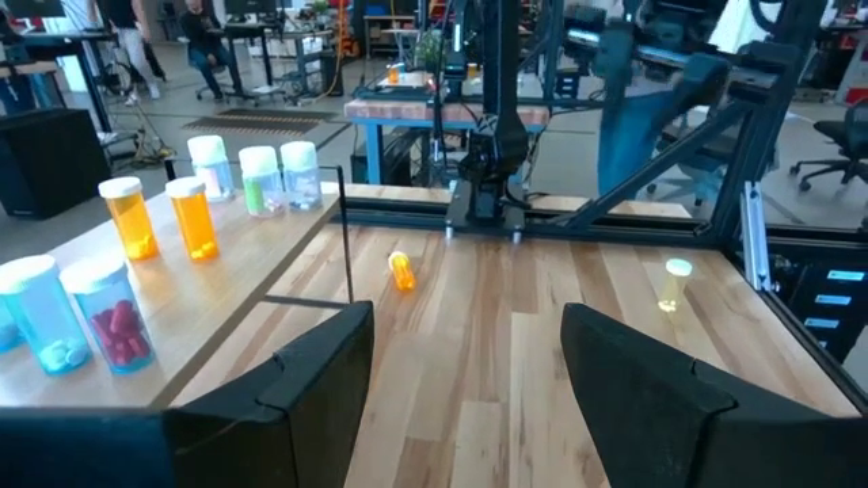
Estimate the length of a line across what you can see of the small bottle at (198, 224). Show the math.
Real size ≈ 6.5 cm
Opposite edges: (182, 178), (210, 257)
Size in the image = sqrt((210 - 182)^2 + (257 - 178)^2) = 84 px
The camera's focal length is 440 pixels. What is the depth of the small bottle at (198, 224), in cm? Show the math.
Distance from the camera = focal length * real size / size in the image = 440 * 6.5 / 84 = 34.0 cm
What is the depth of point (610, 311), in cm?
53.9
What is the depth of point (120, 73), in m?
4.073
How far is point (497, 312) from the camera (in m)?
0.539
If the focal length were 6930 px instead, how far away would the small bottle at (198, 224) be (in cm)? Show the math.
Distance from the camera = focal length * real size / size in the image = 6930 * 6.5 / 84 = 536.2 cm
